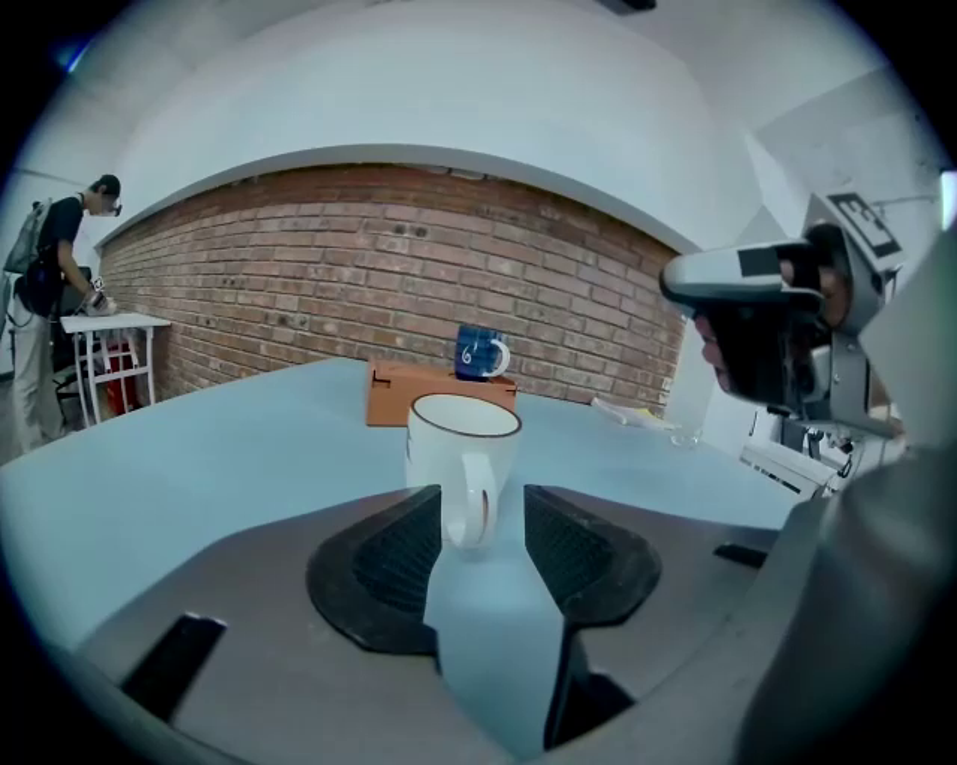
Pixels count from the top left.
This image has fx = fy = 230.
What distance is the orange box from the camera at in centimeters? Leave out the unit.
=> 32
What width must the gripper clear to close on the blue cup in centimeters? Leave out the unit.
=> 9
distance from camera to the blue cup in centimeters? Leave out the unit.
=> 35
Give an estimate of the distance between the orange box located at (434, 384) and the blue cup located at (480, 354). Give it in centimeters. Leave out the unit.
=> 9
